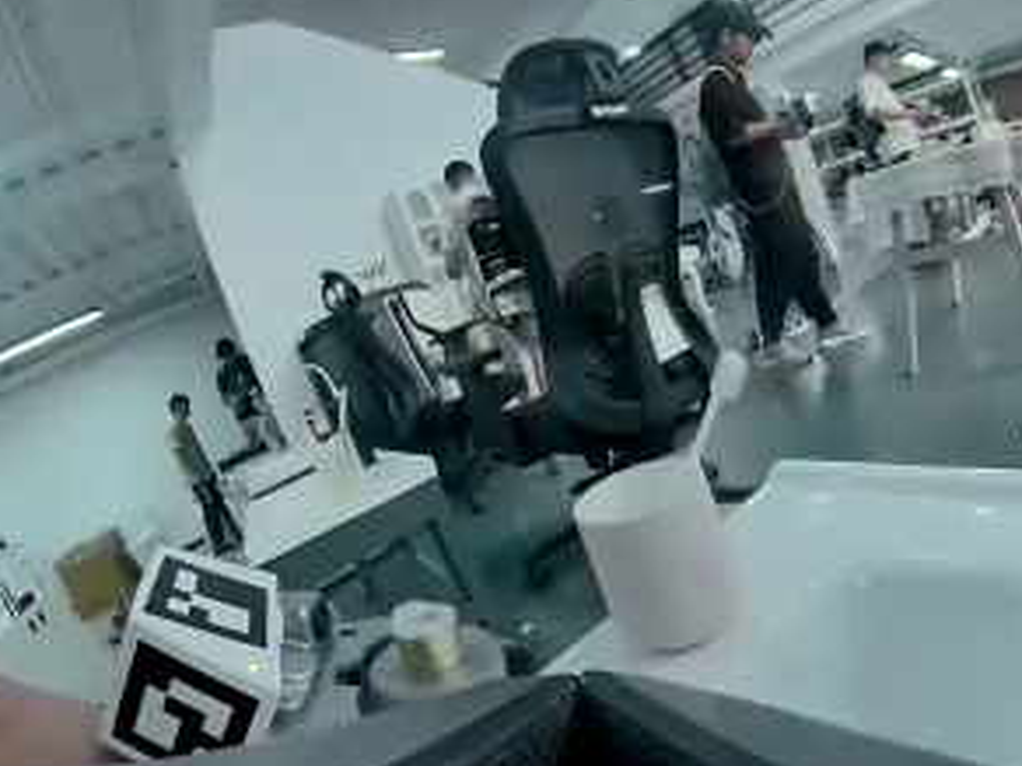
Question: What gripper opening do I need for the white mug at x=649, y=529?
Answer: I'd estimate 7.6 cm.

Question: Tell me how long the white mug at x=649, y=529 is, end to end.
Answer: About 11.2 cm.

